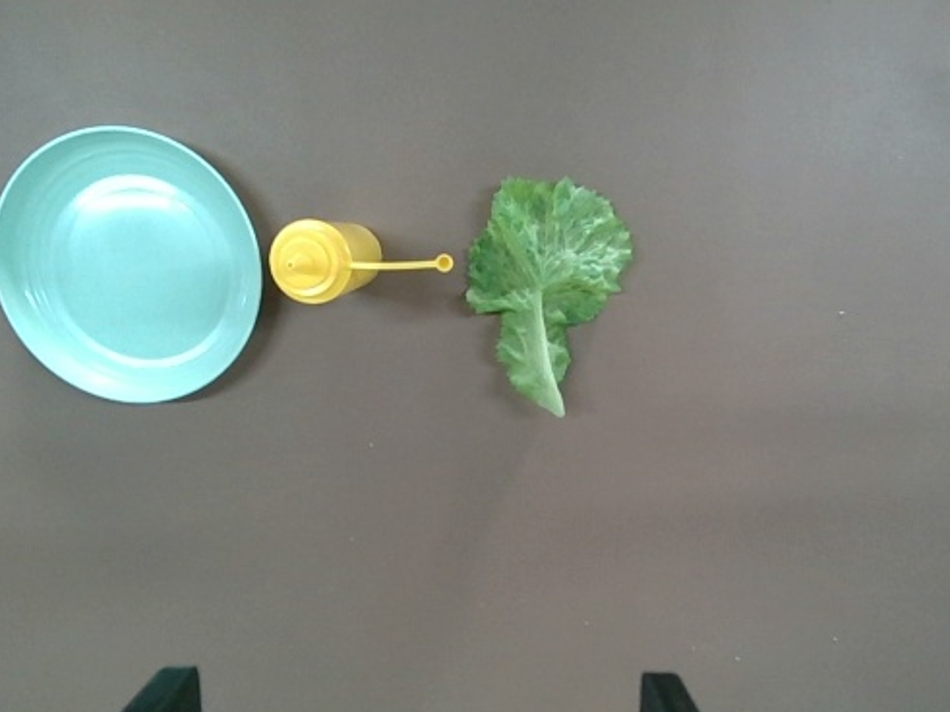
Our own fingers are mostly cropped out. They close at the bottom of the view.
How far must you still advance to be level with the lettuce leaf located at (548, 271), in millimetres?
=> About 399 mm.
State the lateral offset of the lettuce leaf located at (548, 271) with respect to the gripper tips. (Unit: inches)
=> 2.6 in to the right.
